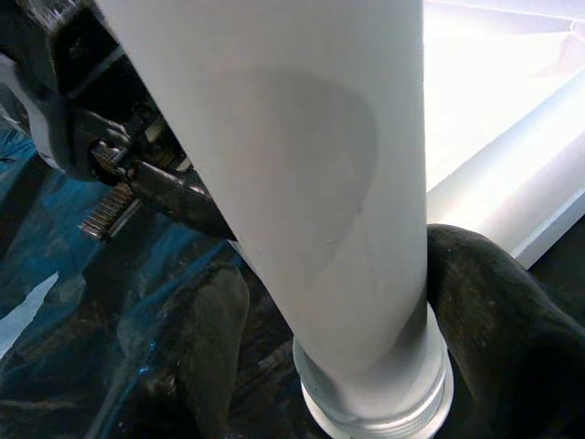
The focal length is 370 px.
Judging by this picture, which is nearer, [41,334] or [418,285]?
[418,285]

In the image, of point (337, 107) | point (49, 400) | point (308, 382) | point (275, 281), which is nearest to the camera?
point (337, 107)

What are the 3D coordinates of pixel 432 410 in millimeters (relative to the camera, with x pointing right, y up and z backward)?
(39, -55, -103)

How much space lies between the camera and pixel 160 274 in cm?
26.8

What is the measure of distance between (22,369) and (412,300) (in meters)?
0.252

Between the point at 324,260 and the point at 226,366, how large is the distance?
0.103 ft

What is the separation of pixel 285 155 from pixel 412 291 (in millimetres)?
43

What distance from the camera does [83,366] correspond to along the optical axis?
0.734 ft

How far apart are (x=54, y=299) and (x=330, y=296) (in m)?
0.263

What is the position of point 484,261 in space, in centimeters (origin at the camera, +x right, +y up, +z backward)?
(3.7, -0.9, -7.2)

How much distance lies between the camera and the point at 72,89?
0.116 metres

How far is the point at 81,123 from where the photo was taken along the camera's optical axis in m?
0.122

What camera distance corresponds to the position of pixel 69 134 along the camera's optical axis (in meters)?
0.125

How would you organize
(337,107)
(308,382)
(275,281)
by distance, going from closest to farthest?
(337,107), (275,281), (308,382)

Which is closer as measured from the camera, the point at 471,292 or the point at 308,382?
the point at 471,292

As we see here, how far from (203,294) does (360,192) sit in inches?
1.56

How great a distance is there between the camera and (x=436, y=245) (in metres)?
0.082

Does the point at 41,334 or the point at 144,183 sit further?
the point at 41,334

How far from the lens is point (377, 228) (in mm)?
63

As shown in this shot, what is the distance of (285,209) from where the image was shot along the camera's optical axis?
61 millimetres

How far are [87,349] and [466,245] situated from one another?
24.0 cm

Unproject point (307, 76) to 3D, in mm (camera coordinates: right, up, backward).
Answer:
(2, 19, -52)

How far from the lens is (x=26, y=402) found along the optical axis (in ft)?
0.690
